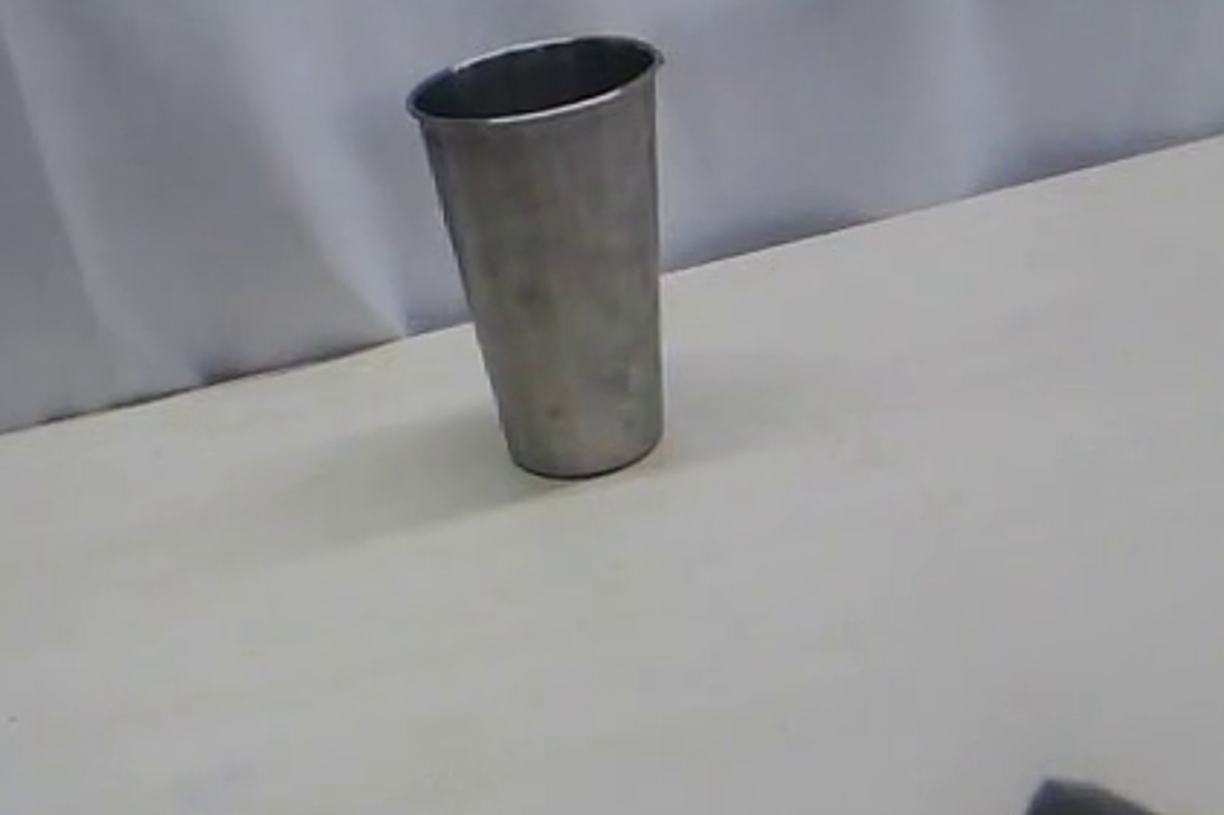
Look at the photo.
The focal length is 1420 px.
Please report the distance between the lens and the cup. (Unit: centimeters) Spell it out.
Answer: fifty centimetres
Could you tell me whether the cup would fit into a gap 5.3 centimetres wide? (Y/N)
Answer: N
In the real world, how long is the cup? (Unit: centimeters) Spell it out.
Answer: seventeen centimetres
